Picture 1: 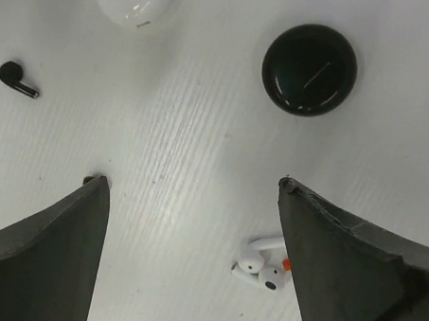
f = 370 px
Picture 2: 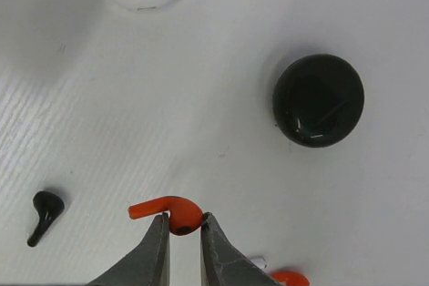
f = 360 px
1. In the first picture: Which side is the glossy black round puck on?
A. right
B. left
A.
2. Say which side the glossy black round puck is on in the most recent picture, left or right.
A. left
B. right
B.
